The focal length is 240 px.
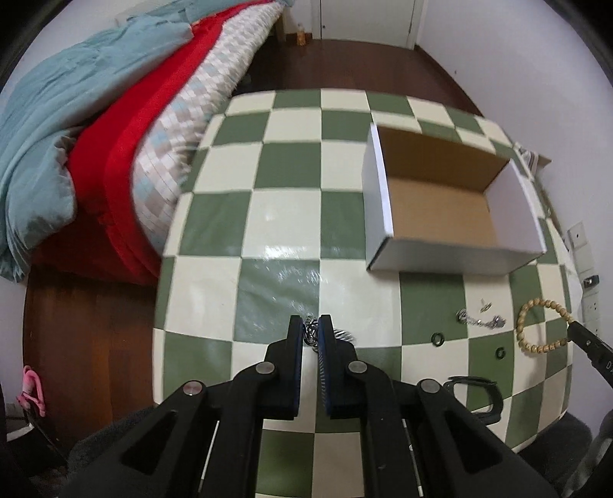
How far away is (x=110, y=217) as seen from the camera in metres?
0.257

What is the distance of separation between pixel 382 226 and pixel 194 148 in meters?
0.320

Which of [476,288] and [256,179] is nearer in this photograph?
[476,288]

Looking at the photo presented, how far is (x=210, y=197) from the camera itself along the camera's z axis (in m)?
0.240

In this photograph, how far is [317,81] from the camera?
1.021m

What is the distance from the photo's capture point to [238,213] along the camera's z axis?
0.231 m

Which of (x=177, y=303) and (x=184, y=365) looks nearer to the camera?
(x=184, y=365)

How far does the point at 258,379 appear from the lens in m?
0.067

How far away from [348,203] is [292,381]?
7.62 inches

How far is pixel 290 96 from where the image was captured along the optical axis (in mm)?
306

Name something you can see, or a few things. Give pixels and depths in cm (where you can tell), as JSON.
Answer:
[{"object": "small silver clasp", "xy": [487, 306], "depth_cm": 18.8}, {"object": "open white cardboard box", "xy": [451, 202], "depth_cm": 23.0}, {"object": "black curved clip", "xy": [479, 390], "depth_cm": 16.0}, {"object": "silver chain", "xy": [312, 332]}]

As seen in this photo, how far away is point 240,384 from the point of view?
6.4 centimetres

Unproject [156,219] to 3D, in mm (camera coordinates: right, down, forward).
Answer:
(-213, -57, 275)

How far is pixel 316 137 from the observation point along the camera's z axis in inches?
10.52

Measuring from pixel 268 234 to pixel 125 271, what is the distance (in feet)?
1.219

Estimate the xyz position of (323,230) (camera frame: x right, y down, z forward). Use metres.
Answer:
(0.014, -0.028, 0.222)

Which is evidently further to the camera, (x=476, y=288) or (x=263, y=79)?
(x=263, y=79)

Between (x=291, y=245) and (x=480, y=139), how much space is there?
1.192ft
